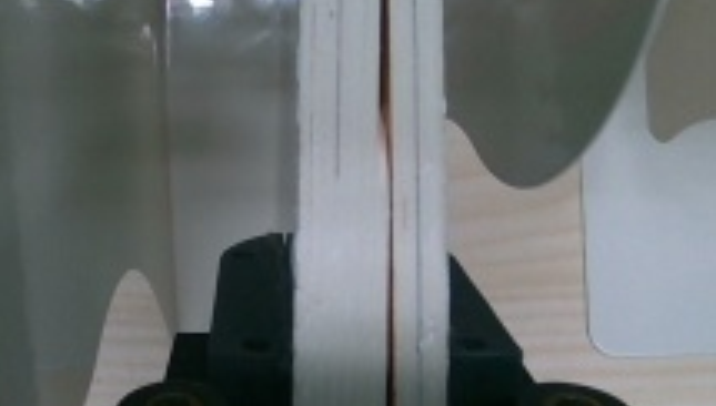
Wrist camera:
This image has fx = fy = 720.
The image puts the book at pixel (x=358, y=198) at a depth of 7.7 cm.
The camera is separated from the point at (x=111, y=344) by 21.3 cm.
The point at (x=424, y=307) is at a depth of 7.6 cm.
Between the point at (x=191, y=148) and the point at (x=401, y=161), the one more in the foreground is the point at (x=401, y=161).
The point at (x=471, y=397) has a depth from the camera of 7.9 cm.
Looking at the point at (x=521, y=191) and the point at (x=377, y=247), the one further back is the point at (x=521, y=191).
The distance from the point at (x=191, y=148) to the book at pixel (x=358, y=198) is 15.7 cm.
